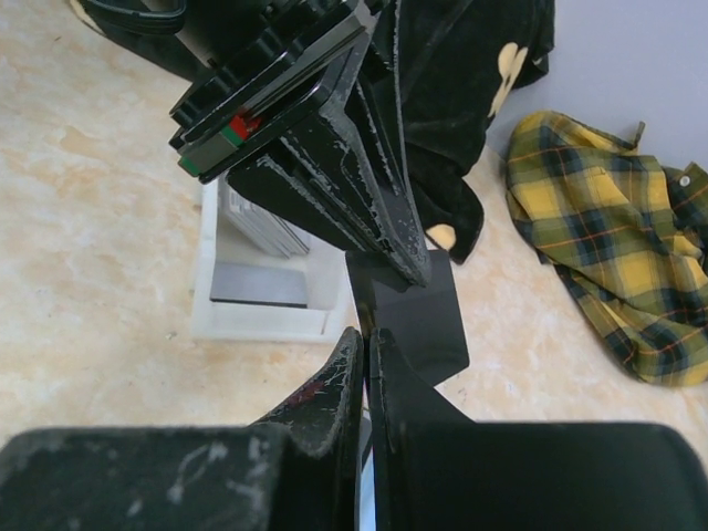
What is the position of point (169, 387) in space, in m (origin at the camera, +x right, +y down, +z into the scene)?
(-0.137, 0.092, 0.365)

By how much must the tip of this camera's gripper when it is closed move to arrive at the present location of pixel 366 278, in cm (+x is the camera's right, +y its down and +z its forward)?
(-0.1, -1.7, 2.3)

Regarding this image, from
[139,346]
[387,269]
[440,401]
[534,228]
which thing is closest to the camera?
[440,401]

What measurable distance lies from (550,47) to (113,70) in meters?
0.513

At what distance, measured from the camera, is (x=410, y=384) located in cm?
9.6

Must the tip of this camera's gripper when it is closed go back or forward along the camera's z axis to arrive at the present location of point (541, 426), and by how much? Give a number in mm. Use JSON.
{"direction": "back", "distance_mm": 116}

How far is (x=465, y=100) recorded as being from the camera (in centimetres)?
50.7

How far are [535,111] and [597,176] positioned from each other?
5.76 inches

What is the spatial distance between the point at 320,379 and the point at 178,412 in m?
0.298

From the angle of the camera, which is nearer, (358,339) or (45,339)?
(358,339)

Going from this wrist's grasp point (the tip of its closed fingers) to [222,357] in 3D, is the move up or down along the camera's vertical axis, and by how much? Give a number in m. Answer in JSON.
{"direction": "down", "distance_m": 0.053}

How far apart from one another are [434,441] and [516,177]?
0.676m

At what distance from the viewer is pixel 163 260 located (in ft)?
1.365

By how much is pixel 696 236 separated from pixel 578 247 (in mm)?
163

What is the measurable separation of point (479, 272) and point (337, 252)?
0.210 meters

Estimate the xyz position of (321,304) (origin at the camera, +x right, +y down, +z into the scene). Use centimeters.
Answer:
(-2.9, 3.6, 43.6)

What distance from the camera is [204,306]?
36.1 cm

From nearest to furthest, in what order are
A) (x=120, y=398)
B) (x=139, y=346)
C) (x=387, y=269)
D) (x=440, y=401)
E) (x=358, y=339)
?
(x=440, y=401) → (x=358, y=339) → (x=387, y=269) → (x=120, y=398) → (x=139, y=346)

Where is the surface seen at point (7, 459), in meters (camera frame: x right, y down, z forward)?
(-0.024, 0.013, 0.034)

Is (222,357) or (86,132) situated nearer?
(222,357)

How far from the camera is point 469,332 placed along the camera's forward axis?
515 millimetres

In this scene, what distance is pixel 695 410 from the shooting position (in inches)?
23.88

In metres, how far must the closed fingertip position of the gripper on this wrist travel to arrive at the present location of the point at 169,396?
0.267

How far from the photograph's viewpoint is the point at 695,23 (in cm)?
54.0

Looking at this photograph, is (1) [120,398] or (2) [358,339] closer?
(2) [358,339]

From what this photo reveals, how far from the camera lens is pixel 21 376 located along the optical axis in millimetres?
332

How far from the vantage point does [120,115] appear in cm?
47.5
